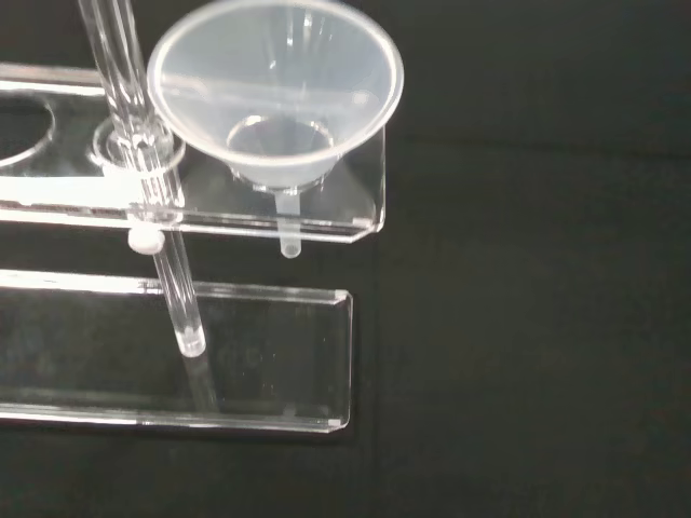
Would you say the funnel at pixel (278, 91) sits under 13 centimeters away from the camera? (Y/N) N
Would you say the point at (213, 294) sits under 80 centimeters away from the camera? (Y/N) Y
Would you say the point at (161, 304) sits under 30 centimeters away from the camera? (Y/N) N
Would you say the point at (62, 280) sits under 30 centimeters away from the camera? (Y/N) N
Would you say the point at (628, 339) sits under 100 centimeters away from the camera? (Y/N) Y
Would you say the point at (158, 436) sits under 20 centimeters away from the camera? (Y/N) N
